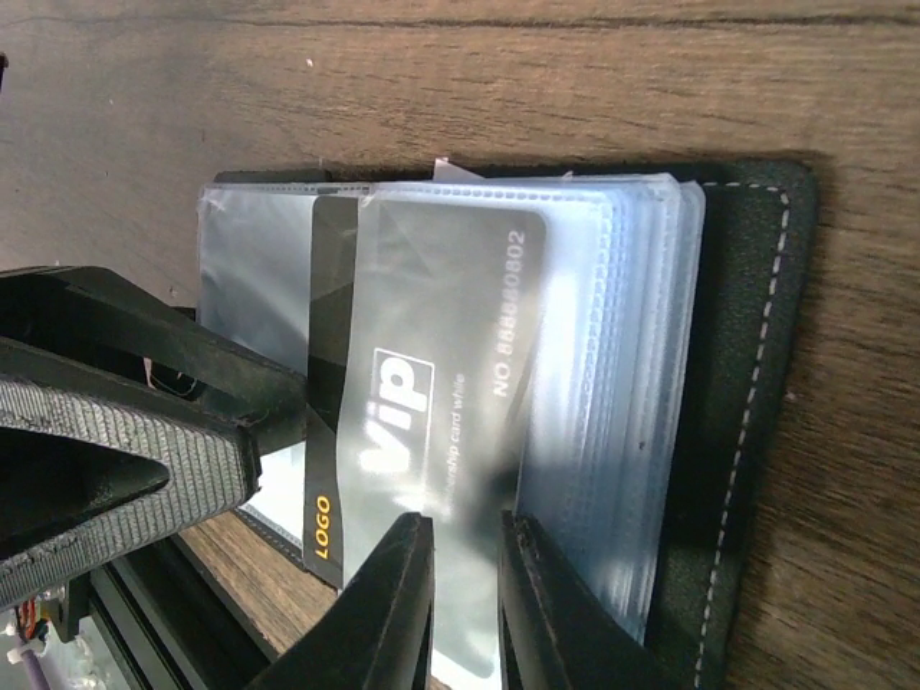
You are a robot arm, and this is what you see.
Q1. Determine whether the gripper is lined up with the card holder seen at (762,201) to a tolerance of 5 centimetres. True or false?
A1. False.

